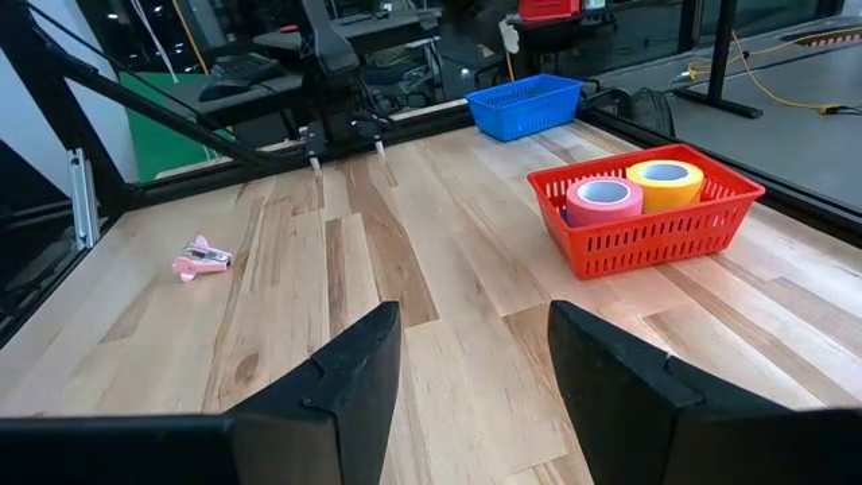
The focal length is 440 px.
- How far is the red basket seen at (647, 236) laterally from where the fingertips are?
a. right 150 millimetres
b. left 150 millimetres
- a.
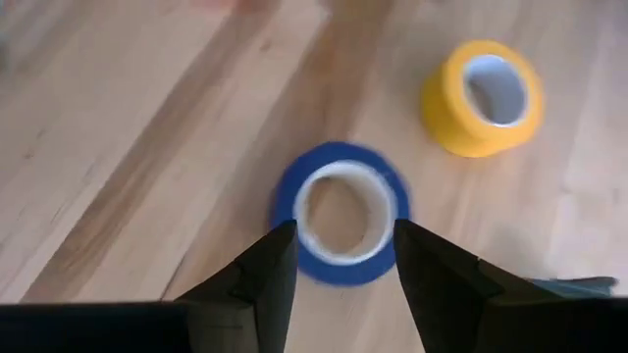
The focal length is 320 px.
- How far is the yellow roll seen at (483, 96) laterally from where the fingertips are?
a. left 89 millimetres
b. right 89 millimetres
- b.
